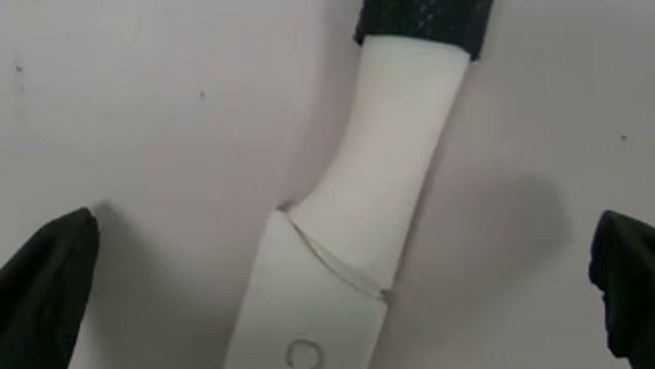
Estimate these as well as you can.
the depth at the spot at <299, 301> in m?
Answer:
0.113m.
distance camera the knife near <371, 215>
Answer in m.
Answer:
0.113m.
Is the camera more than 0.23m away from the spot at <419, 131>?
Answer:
No.
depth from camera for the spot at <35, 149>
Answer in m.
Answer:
0.113m.
